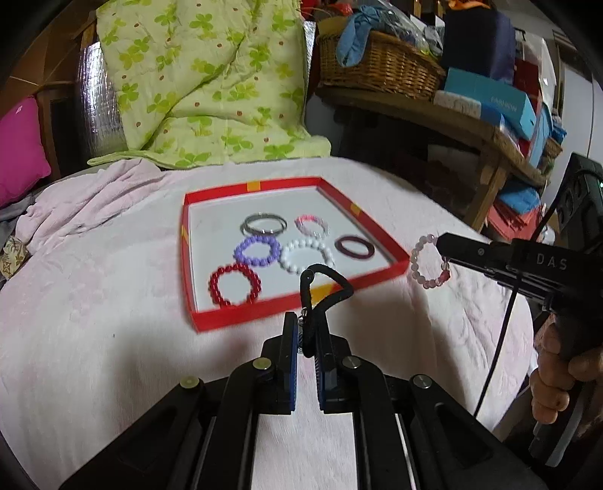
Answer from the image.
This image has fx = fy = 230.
How far off is the wicker basket located at (381, 68) from whoever took this picture?
About 49.7 cm.
Can you tell how far the green clover-print quilt located at (211, 87) is from the camera?
About 62.8 cm.
What's the range from the camera to the surface at (110, 274)?
About 24.0 cm.
Please give distance of the surface at (136, 111) from the wooden shelf located at (433, 109).
About 92.6 cm.
Work out how far the green clover-print quilt located at (211, 87) is from the wicker basket located at (381, 68).
About 59.0 cm.
